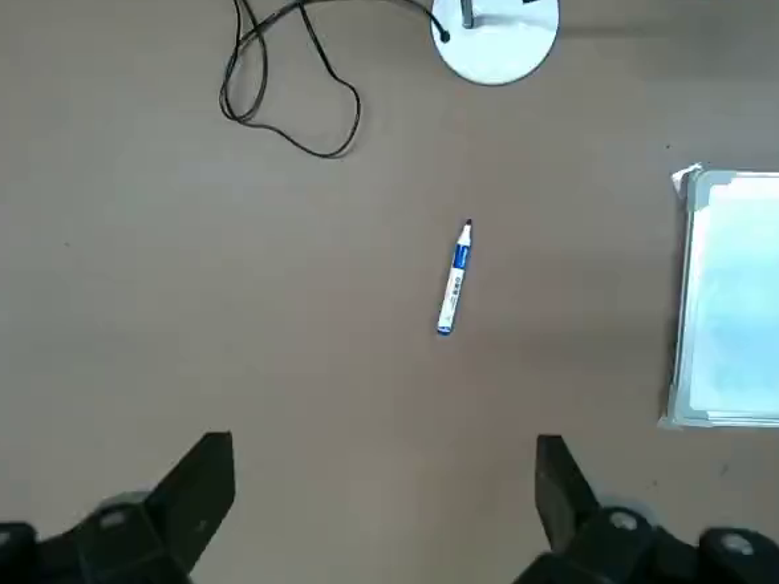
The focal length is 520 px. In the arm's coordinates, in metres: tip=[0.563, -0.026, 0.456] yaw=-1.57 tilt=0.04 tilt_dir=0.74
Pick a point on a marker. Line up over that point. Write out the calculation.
Marker: at (454, 283)
Spot straight below the gripper: (424, 280)
Offset right in the picture: about 0.034 m
Offset up in the picture: about -0.001 m
Picture right, in the arm's axes = (cos(yaw), sin(yaw)) = (cos(-1.57), sin(-1.57)) = (0.001, -1.000)
Picture up, in the arm's axes = (-sin(yaw), cos(yaw)) = (1.000, 0.001)
Move = offset right * picture right + offset up * picture up = 0.034 * (0.001, -1.000) + (-0.001) * (1.000, 0.001) = (-0.001, -0.034) m
New position = tip + move = (0.563, -0.026) + (-0.001, -0.034) = (0.562, -0.060) m
Distance to move = sqrt((-0.001)^2 + (-0.034)^2) = 0.034 m
Lined up already (within 0.02 m)? 0.034 >= 0.02, so no
